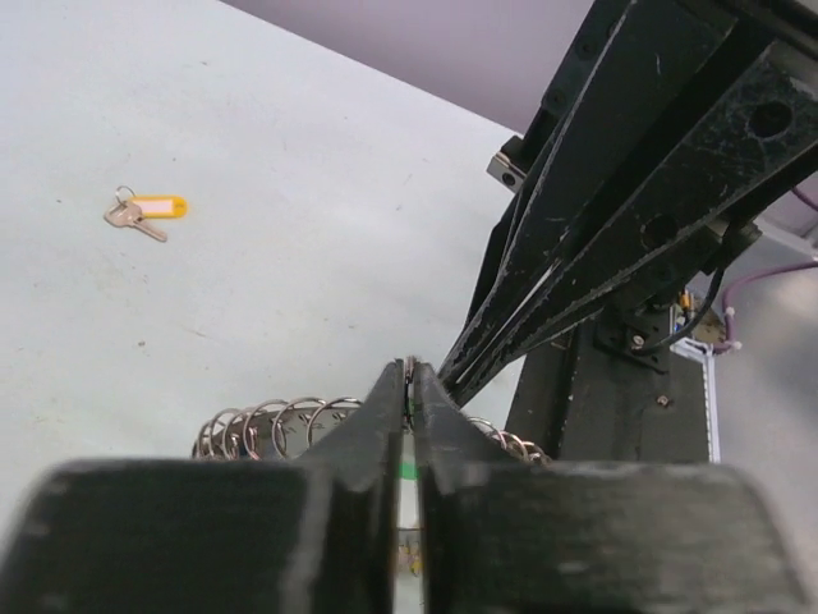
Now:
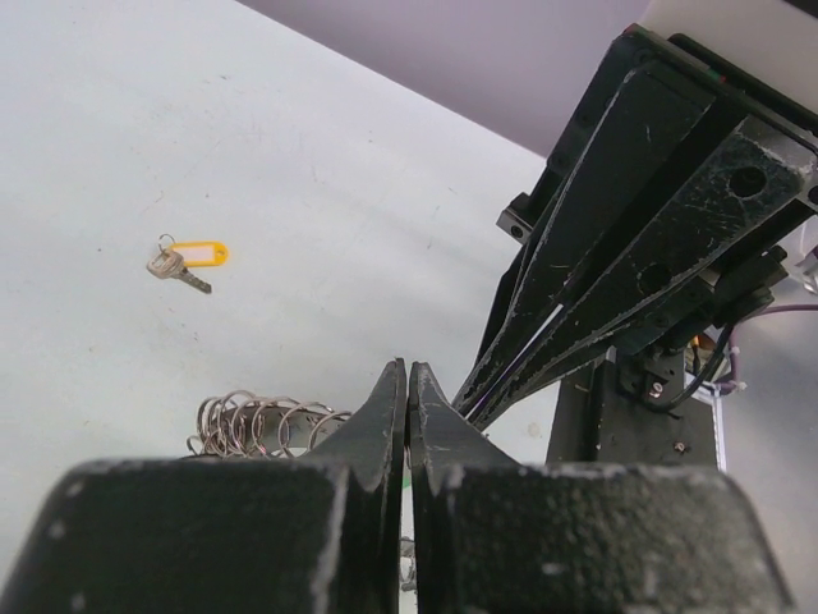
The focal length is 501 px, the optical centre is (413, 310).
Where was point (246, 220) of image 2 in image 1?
[210, 181]
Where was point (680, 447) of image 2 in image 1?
[663, 400]
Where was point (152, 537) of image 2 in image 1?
on the gripper
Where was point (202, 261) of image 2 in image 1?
[160, 213]
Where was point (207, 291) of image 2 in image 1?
[163, 239]
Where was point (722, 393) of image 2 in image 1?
[715, 353]
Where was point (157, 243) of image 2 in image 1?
[115, 195]
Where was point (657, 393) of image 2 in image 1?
[637, 346]
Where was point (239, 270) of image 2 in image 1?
[198, 223]
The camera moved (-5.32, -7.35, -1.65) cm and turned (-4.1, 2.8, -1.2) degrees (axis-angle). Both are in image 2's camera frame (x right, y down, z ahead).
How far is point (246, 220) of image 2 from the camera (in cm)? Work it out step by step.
Match in image 1: (210, 181)
Lens distortion: small
With the camera's turn undone = (210, 181) rotated by (4.1, -2.8, 1.2) degrees = (179, 134)
Parallax in y = 134 - 220 = -86 px
Pixels from centre = 134 - 310 = -176 px
Depth = (focal length × move down - pixels from centre × move ahead) / parallax = (501 × (-7.35) - (-176) × (-1.65)) / (-86) = (-3682.35 - 290.4) / (-86) = -3972.75 / (-86) = 46.2 cm
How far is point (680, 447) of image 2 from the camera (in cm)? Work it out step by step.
Match in image 1: (663, 400)
Lens distortion: small
With the camera's turn undone = (663, 400) rotated by (4.1, -2.8, 1.2) degrees = (629, 367)
Parallax in y = 367 - 447 = -80 px
Pixels from centre = 367 - 310 = 57 px
Depth = (focal length × move down - pixels from centre × move ahead) / parallax = (501 × (-7.35) - 57 × (-1.65)) / (-80) = (-3682.35 - (-94.05)) / (-80) = -3588.3 / (-80) = 44.9 cm
